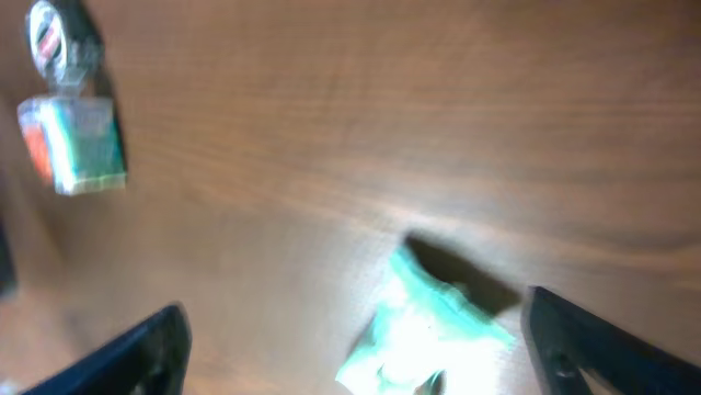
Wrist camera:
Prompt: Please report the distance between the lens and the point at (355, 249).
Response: 255 millimeters

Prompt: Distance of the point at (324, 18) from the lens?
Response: 222 millimeters

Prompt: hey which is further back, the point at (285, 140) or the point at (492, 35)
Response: the point at (285, 140)

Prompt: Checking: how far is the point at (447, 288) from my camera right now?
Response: 230 millimeters

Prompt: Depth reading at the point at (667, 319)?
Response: 182 millimeters

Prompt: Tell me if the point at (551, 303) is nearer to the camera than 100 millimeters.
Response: yes

